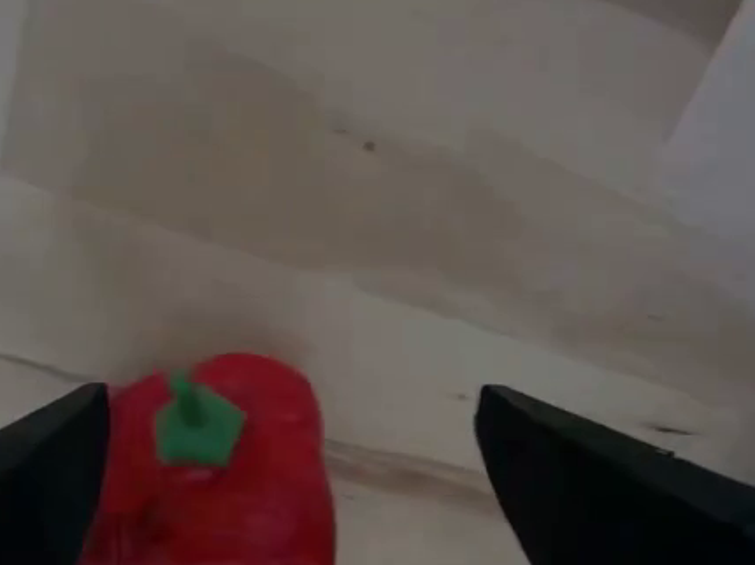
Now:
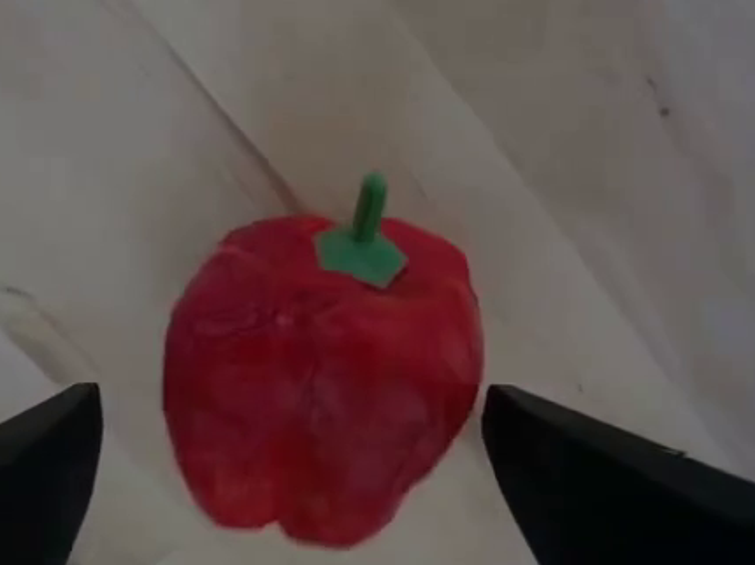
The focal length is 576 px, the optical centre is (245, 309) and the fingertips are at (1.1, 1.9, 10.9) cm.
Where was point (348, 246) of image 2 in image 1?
[184, 430]
